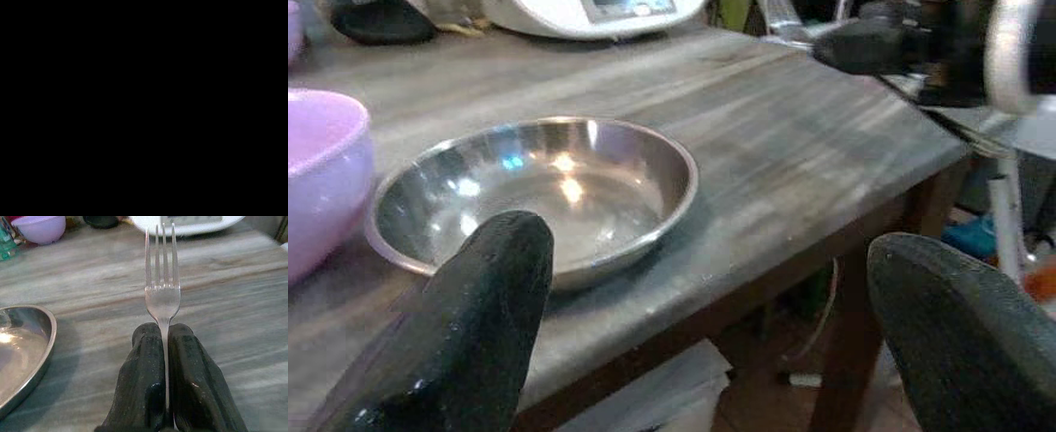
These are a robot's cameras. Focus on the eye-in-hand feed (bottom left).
Between the spot at <11, 333> and the fork at <161, 283>, the nearer to the camera turns out to be the fork at <161, 283>.
The z-distance from the camera to the spot at <7, 265> is 409 mm.
From the viewpoint of this photo, the spot at <52, 412> is 138 mm away.
Of the spot at <250, 383> and the spot at <221, 329>, the more remote from the camera is the spot at <221, 329>.
The range from the camera to the spot at <185, 402> is 61 mm.
By my estimate, the spot at <282, 309> is 188 mm from the camera.
